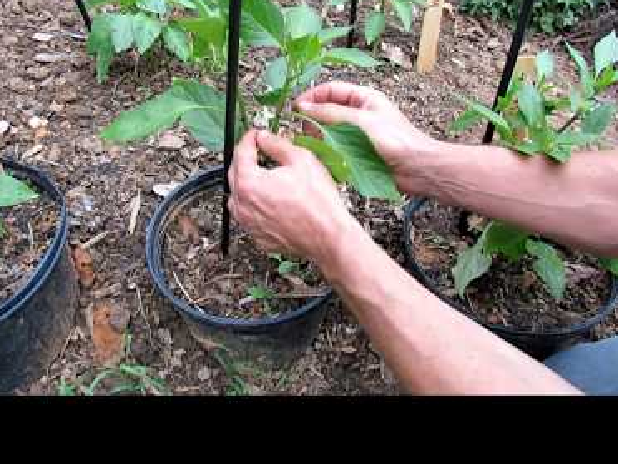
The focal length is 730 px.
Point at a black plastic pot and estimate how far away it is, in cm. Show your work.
Position in the image: (507, 333)
Endpoints: (406, 253), (582, 338)
Size in the image = √((582 − 406)² + (338 − 253)²) = 195 px
Physical size ≈ 26.1 cm
Distance = focal length × physical size / size in the image = 730 × 26.1 / 195 = 97.7 cm
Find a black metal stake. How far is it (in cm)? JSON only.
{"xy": [231, 90], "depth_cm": 78.9}
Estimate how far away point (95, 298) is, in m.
1.06
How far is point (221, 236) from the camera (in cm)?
98.8
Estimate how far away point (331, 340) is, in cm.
105.6
